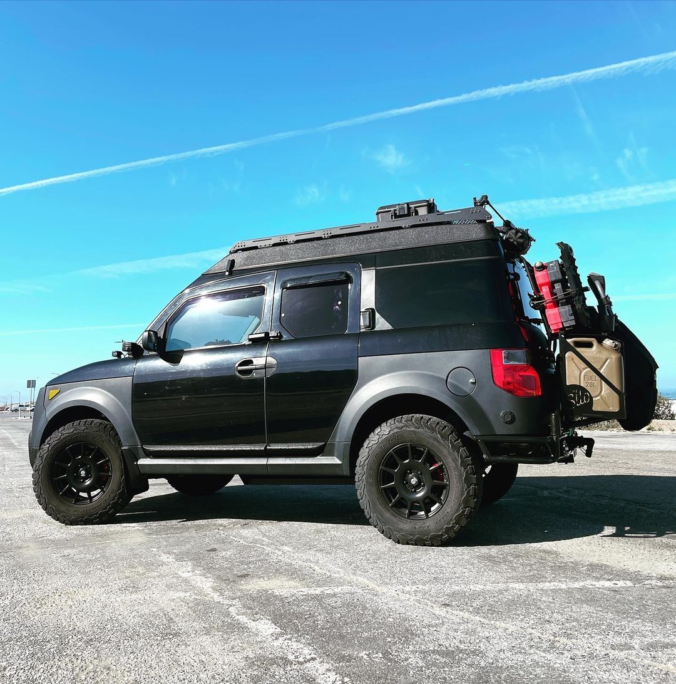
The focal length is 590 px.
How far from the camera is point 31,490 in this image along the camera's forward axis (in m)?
7.36

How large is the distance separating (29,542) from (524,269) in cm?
437

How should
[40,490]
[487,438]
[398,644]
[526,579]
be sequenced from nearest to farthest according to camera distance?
[398,644], [526,579], [487,438], [40,490]

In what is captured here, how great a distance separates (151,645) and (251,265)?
3.40 metres

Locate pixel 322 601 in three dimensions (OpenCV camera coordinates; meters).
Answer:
(-0.08, 1.30, 2.95)

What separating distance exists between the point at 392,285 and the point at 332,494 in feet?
9.65

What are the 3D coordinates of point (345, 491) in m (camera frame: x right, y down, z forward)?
(0.09, 1.73, 6.84)

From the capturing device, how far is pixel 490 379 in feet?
13.2

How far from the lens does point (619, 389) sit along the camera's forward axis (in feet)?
13.8

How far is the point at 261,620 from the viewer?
2693 millimetres

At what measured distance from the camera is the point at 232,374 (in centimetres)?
483

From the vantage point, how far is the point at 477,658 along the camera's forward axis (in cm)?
226

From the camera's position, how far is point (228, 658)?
90.1 inches

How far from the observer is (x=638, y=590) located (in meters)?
3.09

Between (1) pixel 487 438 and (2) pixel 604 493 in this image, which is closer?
(1) pixel 487 438

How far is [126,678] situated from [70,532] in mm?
3054

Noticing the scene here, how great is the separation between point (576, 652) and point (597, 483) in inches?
191

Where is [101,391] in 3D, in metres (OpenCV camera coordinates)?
(-2.13, 0.44, 5.31)

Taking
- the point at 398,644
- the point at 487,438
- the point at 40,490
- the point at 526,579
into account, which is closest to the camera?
the point at 398,644

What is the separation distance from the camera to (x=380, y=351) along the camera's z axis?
14.4 feet

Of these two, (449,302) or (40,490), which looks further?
(40,490)

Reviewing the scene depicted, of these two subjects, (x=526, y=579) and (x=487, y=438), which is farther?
(x=487, y=438)

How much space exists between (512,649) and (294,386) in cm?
263
